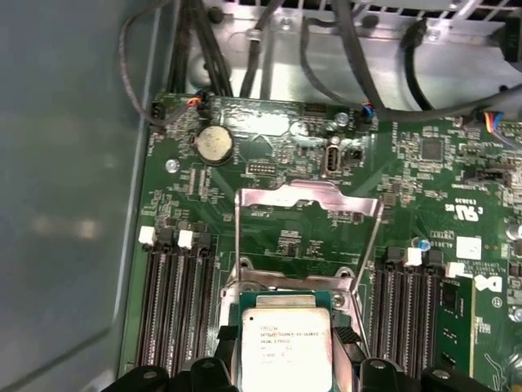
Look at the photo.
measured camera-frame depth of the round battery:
180 mm
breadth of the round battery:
21 mm
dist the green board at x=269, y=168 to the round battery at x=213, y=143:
34 mm
